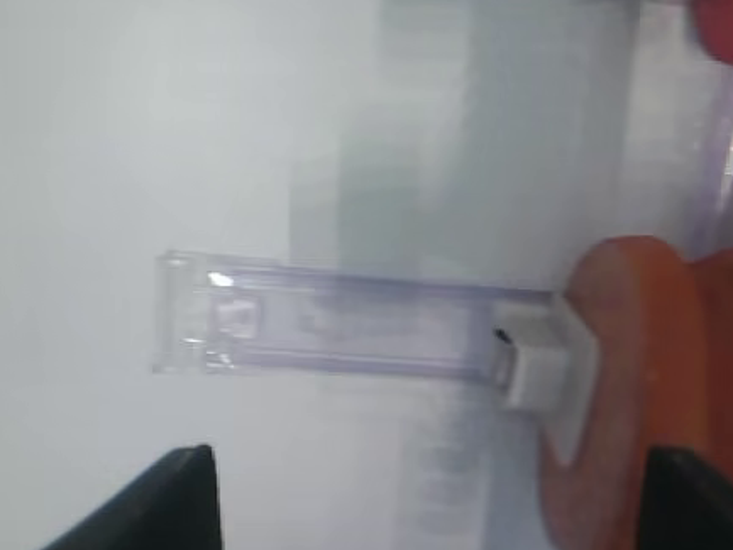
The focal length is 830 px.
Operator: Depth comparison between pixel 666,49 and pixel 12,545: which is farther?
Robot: Pixel 12,545
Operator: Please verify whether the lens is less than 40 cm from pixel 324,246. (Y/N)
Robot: Y
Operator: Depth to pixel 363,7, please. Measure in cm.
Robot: ~25.2 cm
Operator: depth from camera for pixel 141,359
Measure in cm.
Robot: ~28.0 cm
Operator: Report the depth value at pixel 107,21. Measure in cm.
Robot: ~25.4 cm
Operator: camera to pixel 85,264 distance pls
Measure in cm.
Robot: ~27.2 cm
